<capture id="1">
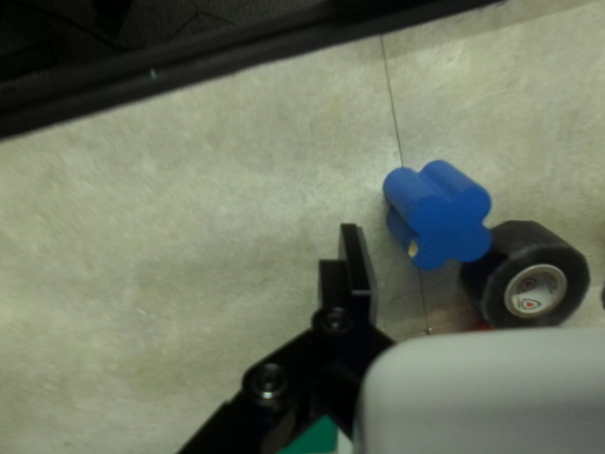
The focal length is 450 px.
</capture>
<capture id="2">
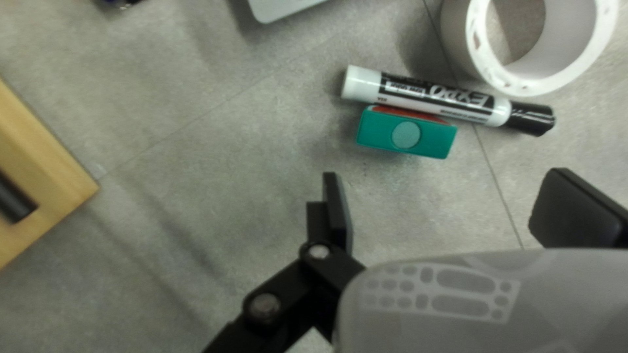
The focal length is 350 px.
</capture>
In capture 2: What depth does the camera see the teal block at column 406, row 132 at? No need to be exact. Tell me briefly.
19 cm.

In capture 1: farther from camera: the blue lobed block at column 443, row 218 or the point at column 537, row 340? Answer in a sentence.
It's the blue lobed block at column 443, row 218.

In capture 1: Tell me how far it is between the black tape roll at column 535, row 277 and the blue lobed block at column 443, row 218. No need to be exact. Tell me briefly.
~7 cm

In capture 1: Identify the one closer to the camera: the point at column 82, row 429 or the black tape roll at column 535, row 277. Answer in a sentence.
The closer one is the black tape roll at column 535, row 277.

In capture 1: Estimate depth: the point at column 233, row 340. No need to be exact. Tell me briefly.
Looks like 26 cm.

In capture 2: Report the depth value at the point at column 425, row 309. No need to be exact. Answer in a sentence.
The depth is 7 cm.

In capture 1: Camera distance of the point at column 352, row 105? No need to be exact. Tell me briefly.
21 cm or so.

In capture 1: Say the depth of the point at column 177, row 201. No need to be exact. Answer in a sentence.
Its depth is about 22 cm.

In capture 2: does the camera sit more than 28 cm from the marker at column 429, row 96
no

